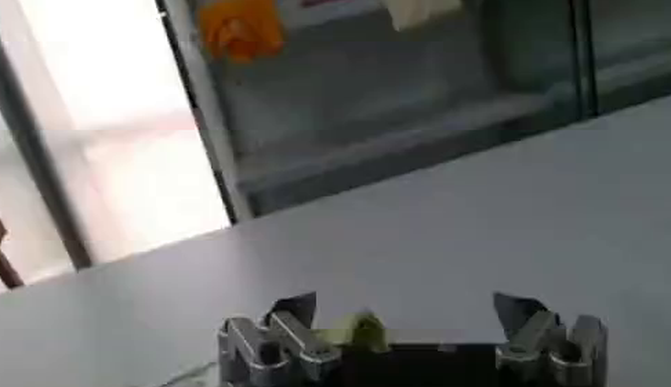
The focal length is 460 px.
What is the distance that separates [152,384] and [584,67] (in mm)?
1198

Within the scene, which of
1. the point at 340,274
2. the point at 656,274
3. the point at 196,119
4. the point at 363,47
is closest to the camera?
the point at 656,274

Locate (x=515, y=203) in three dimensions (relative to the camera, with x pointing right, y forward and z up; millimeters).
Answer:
(194, 474, -11)

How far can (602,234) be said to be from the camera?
370 millimetres

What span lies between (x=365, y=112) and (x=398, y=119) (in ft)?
0.642

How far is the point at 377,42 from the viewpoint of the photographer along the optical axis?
4.890 feet

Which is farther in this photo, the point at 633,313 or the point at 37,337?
the point at 37,337

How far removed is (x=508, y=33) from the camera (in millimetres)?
1495

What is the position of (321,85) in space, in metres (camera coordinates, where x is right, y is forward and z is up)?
(-0.044, 1.506, 0.356)

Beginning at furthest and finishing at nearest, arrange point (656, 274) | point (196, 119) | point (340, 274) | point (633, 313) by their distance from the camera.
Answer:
point (196, 119)
point (340, 274)
point (656, 274)
point (633, 313)

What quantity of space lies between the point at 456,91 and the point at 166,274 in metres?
1.274

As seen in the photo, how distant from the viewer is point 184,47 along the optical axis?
1.010 metres

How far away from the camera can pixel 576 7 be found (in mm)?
1082

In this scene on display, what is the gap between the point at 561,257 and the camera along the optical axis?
35.4cm

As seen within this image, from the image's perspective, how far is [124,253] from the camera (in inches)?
71.53

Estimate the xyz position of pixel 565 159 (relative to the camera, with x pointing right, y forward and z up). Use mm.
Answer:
(296, 560, 44)

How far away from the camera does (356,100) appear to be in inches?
60.44

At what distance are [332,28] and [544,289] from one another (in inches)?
51.00

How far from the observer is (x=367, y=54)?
4.914ft

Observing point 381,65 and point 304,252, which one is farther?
point 381,65

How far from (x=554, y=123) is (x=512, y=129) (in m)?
0.248

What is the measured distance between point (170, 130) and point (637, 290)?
1.652 meters

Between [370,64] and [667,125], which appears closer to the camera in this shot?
[667,125]
